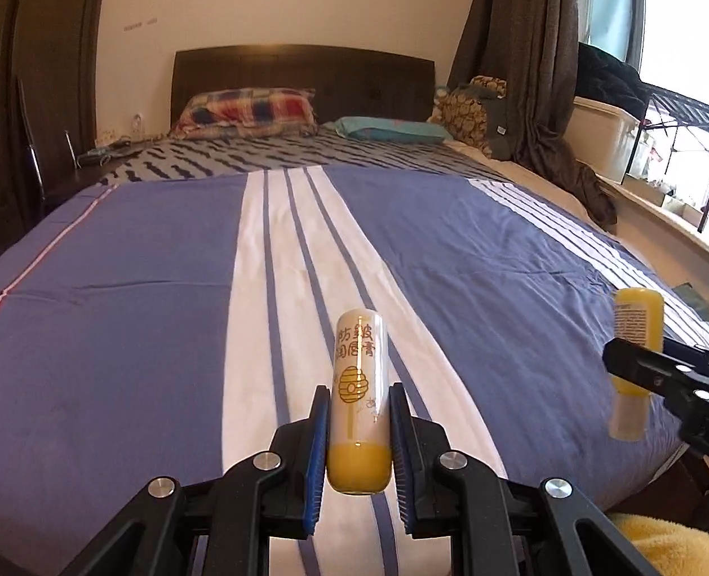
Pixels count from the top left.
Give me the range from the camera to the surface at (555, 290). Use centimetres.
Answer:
Its depth is about 46.5 cm.
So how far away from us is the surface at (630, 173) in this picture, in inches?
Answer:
Somewhere near 42.0 in.
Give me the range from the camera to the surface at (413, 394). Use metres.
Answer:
The camera is 0.274 m from the surface at (413, 394).
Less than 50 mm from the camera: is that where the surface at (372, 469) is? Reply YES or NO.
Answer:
NO
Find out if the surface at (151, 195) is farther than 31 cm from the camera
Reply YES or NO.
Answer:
YES
